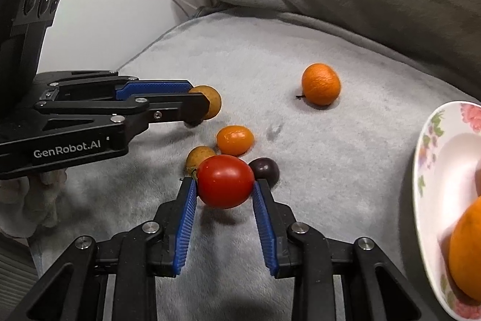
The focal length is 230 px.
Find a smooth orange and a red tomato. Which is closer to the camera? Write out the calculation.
Smooth orange: pixel (321, 82), depth ≈ 17.2 cm
Red tomato: pixel (225, 178), depth ≈ 11.9 cm
Compare the depths: 11.9 < 17.2
Closer: red tomato
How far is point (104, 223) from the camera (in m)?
0.16
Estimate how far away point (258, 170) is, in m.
0.15
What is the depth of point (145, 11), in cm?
33.7
